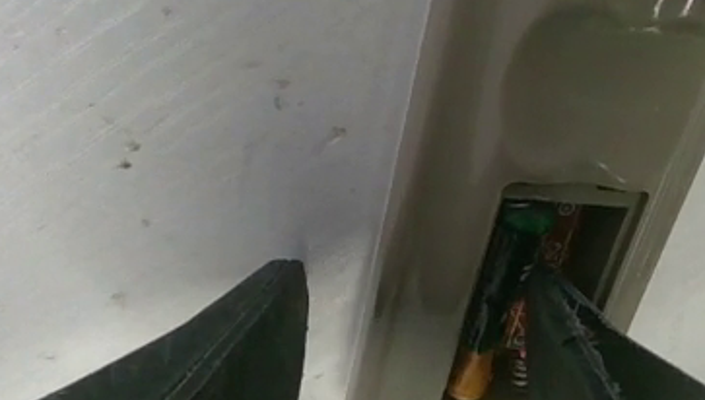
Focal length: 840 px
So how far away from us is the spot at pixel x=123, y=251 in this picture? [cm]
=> 15.1 cm
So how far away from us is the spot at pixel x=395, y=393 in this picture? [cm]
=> 15.0 cm
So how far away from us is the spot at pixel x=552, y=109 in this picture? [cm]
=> 11.6 cm
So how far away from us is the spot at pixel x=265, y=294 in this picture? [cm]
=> 12.5 cm
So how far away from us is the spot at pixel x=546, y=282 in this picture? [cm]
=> 12.7 cm
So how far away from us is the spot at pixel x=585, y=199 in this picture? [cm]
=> 12.6 cm
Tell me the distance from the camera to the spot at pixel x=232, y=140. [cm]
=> 14.0 cm
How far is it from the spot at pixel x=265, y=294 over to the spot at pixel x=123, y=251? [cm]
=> 3.8 cm
